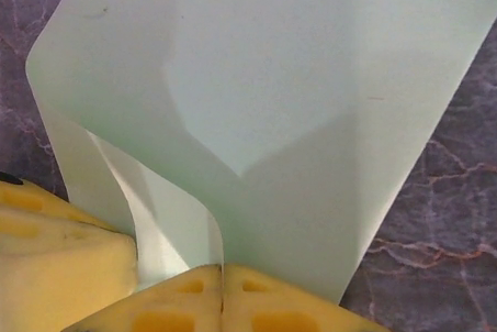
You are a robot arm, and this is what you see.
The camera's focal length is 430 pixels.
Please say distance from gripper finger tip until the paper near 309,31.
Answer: Looks like 5.7 centimetres.
